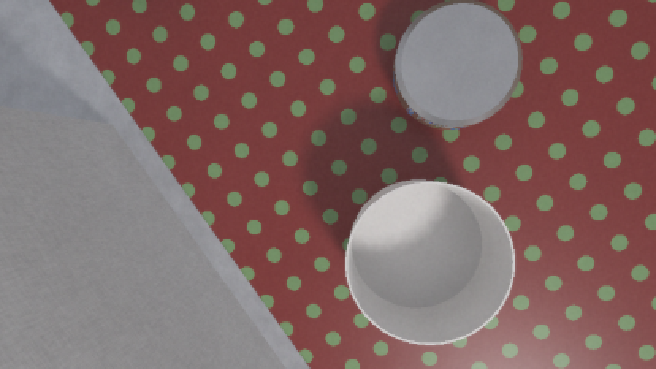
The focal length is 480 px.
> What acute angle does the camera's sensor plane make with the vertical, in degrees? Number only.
85
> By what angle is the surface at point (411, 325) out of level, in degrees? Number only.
89
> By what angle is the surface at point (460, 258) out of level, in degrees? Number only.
0
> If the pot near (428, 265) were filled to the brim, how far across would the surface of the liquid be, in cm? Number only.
10.2
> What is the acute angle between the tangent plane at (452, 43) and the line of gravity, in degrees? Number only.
90
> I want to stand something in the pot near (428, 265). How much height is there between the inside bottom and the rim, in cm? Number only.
7.3
